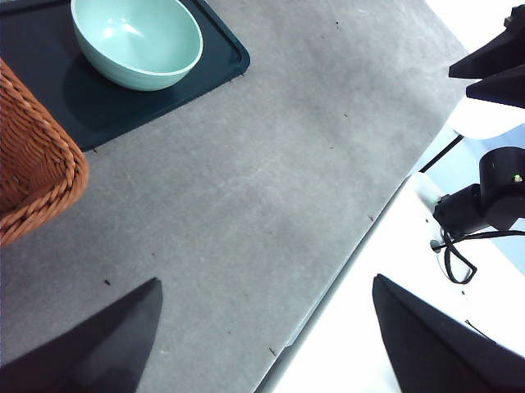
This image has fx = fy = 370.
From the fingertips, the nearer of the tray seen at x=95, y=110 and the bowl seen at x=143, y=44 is the tray.
